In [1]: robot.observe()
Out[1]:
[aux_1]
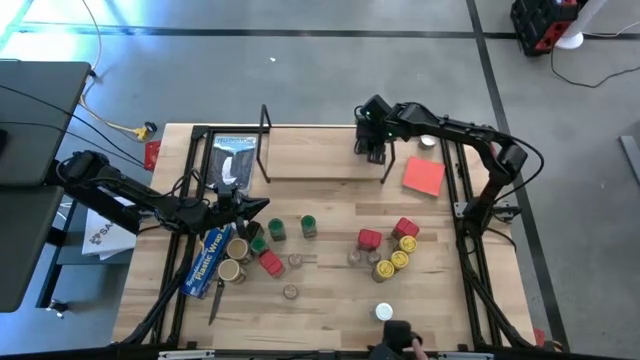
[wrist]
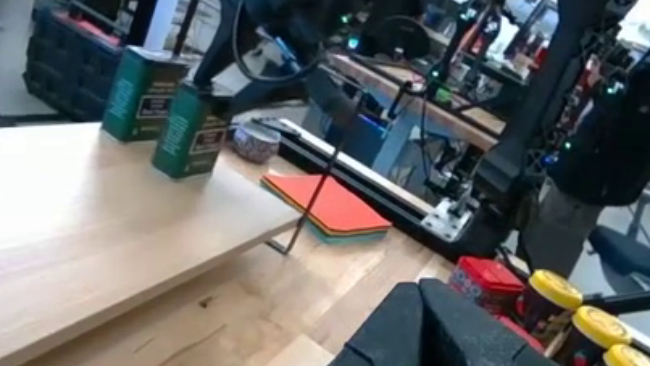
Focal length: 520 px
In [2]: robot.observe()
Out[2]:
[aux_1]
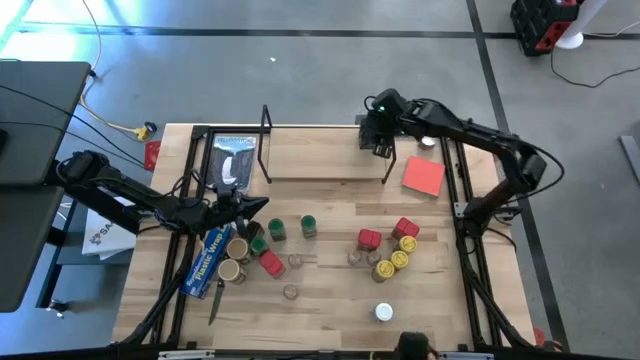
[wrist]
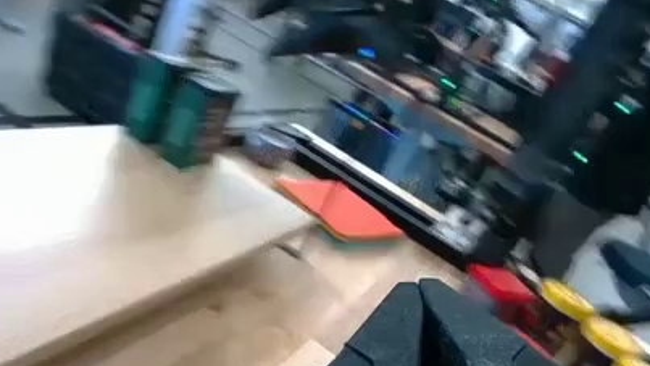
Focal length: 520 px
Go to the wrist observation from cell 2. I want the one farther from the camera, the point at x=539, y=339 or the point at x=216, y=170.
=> The point at x=216, y=170.
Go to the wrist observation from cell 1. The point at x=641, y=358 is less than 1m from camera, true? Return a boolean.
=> True
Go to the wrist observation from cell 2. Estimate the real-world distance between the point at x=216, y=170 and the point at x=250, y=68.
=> Approx. 3.422m.
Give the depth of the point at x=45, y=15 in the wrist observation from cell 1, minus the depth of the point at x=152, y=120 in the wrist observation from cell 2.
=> 2.038m.
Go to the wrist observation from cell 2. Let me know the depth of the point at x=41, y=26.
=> Approx. 3.571m.
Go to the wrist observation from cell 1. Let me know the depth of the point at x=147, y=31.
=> Approx. 3.040m.
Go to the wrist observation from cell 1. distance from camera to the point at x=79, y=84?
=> Approx. 2.511m.
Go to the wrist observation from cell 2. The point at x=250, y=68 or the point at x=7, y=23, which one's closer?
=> The point at x=7, y=23.
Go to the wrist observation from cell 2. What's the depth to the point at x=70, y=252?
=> Approx. 0.327m.
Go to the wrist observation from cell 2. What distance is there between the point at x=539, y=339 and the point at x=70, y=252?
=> Approx. 0.388m.
